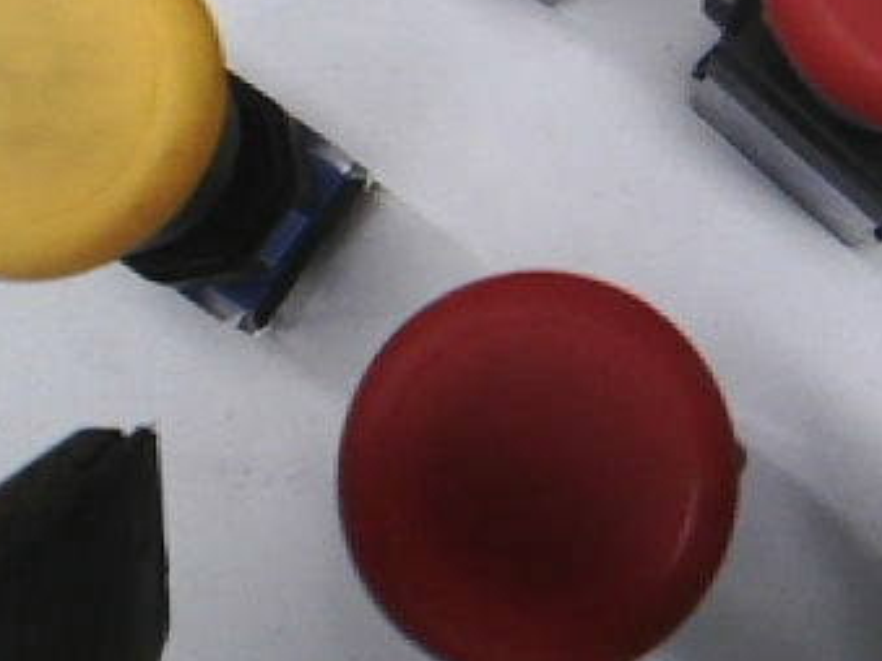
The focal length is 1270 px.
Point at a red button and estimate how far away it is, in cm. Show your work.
Position in the image: (539, 474)
Endpoints: (394, 622), (683, 333)
Size in pixels = sqrt((683 - 394)**2 + (622 - 333)**2) = 409 px
True size ~ 3.8 cm
Distance from the camera = focal length * true size / size in pixels = 1270 * 3.8 / 409 = 11.8 cm
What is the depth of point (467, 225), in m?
0.200
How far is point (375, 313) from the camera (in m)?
0.198
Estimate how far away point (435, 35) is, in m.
0.205
